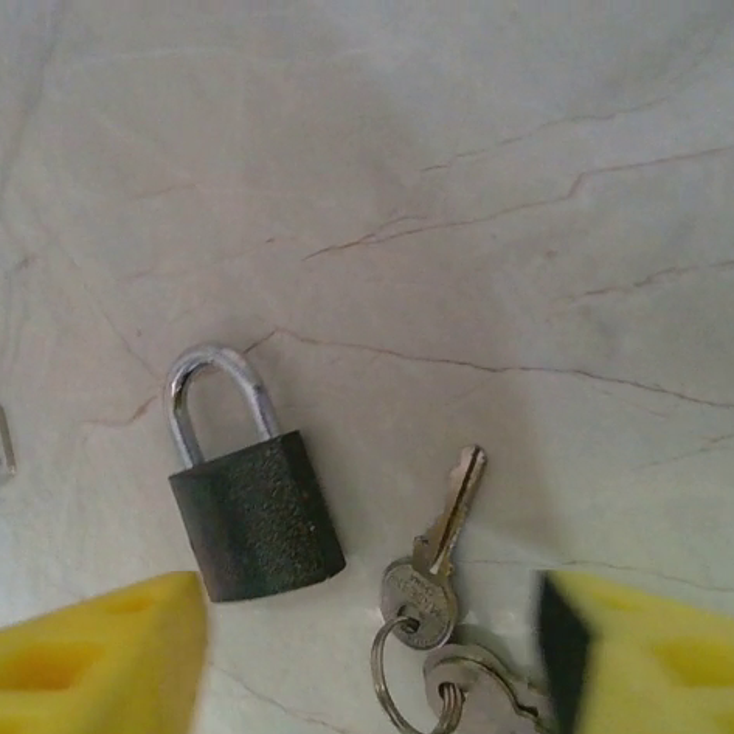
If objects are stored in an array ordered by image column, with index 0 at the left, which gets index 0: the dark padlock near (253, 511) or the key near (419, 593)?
the dark padlock
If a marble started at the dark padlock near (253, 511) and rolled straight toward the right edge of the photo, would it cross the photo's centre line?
yes
